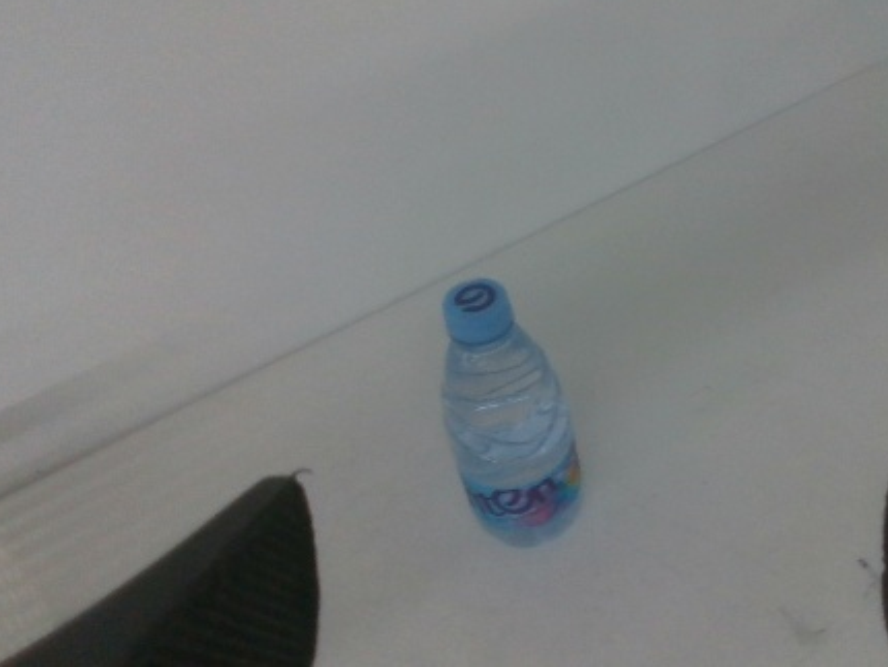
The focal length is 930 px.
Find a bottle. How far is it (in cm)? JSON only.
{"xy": [502, 405], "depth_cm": 43.3}
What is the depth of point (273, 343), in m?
0.652
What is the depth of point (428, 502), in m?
0.543
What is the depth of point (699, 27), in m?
0.725
